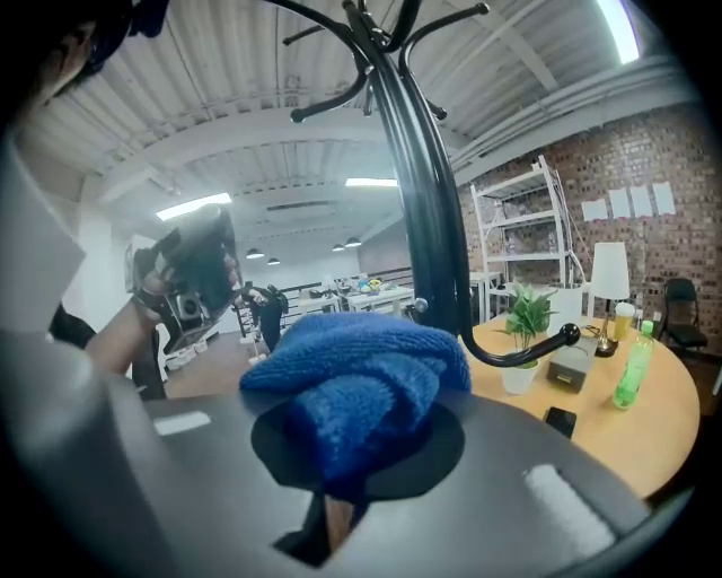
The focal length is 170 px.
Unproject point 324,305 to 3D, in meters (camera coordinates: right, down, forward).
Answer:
(-0.606, 0.296, 2.518)

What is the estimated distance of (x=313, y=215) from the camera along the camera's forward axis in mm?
3944

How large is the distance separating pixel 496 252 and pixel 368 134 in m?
2.511

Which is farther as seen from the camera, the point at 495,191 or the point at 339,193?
the point at 339,193

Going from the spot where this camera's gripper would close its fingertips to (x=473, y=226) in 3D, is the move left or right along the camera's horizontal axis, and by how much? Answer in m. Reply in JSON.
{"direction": "right", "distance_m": 1.915}

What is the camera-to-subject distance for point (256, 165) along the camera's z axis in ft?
6.727

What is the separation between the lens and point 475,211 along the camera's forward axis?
2491mm

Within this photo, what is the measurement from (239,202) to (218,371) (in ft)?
10.516

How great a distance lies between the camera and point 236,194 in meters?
2.660

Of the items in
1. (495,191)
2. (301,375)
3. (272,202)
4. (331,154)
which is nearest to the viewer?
(301,375)

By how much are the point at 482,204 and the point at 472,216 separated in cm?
30.8

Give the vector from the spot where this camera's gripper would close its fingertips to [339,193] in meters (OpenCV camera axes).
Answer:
(-0.536, -2.011, 3.239)

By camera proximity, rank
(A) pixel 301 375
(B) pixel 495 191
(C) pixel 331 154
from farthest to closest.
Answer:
(C) pixel 331 154 > (B) pixel 495 191 > (A) pixel 301 375

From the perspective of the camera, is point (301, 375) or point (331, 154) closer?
point (301, 375)

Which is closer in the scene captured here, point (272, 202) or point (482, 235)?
point (482, 235)

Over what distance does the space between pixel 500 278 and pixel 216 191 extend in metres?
5.141

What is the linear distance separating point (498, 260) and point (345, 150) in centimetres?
267.2

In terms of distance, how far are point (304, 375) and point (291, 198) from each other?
3816 millimetres

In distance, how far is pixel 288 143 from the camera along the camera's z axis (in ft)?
5.959

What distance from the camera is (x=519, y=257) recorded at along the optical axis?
150.0 cm

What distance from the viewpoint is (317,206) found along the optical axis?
3.506 m

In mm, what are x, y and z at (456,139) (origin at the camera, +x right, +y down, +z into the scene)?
(1372, -2190, 1896)

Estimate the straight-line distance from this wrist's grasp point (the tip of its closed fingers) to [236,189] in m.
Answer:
3.829

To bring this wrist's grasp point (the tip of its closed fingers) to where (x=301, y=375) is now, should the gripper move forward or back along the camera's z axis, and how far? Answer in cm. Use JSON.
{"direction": "back", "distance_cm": 4.8}

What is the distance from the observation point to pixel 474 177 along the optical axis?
7.537 ft

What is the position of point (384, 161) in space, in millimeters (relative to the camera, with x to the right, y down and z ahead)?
(353, -2232, 2672)

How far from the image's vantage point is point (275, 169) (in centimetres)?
232.4
